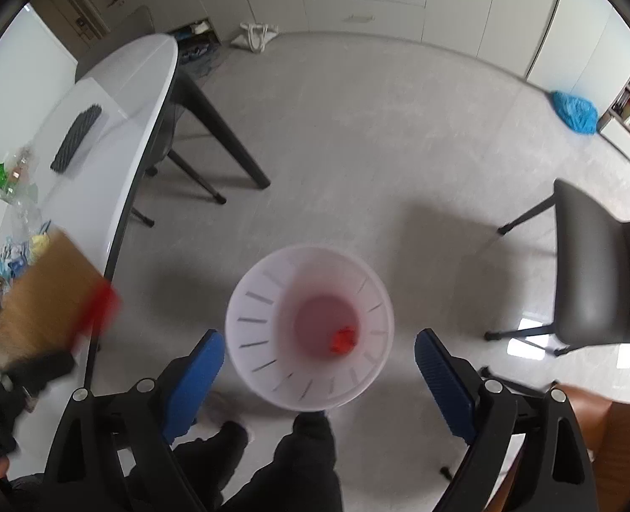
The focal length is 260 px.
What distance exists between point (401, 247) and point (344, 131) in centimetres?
58.8

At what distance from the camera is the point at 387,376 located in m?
0.790

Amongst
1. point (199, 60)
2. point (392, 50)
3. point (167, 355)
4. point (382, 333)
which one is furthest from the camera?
point (199, 60)

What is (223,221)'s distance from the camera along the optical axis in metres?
1.040

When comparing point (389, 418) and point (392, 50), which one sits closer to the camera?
point (389, 418)

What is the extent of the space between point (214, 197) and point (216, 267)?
0.298m

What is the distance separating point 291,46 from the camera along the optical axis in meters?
1.358

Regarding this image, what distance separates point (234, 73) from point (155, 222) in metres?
1.101

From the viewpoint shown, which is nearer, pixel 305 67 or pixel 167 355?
pixel 167 355

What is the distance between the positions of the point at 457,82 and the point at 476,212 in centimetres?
87.7

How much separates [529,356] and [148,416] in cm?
115.9

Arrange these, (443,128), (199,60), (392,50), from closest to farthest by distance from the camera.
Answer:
1. (443,128)
2. (392,50)
3. (199,60)

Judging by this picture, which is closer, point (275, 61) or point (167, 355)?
point (167, 355)

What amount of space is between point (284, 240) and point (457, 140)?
0.907 metres

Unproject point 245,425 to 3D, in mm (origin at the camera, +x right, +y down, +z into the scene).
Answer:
(-262, 626, 790)

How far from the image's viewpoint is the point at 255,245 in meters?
0.987

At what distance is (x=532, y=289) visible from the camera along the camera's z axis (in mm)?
773

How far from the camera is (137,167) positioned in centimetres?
21.9

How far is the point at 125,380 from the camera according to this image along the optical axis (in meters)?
0.918

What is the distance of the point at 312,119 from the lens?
1.122m

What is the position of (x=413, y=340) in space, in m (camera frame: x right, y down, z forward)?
(0.336, 0.287, 0.810)

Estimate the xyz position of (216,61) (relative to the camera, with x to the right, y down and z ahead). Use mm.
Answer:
(-755, -1489, 1466)

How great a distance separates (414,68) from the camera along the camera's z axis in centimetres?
115.4
